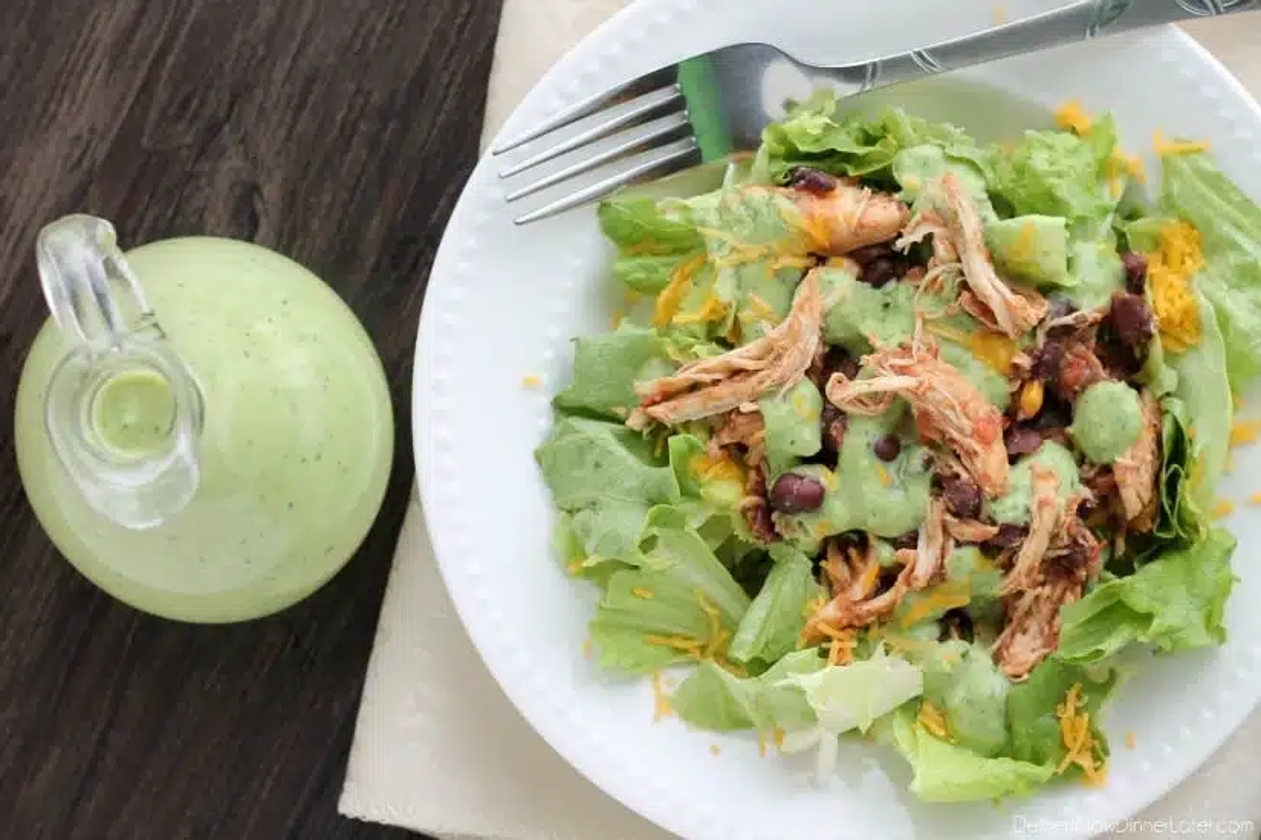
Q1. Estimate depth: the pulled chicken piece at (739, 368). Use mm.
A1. 566 mm from the camera.

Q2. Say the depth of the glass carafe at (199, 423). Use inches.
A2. The glass carafe at (199, 423) sits about 20.4 in away.

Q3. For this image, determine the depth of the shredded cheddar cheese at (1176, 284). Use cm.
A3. The shredded cheddar cheese at (1176, 284) sits about 56.2 cm away.

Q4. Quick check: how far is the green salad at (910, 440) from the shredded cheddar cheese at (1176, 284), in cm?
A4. Around 8.0 cm, point to point.

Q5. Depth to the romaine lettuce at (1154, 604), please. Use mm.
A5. 551 mm or so.

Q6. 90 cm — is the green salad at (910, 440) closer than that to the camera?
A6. yes

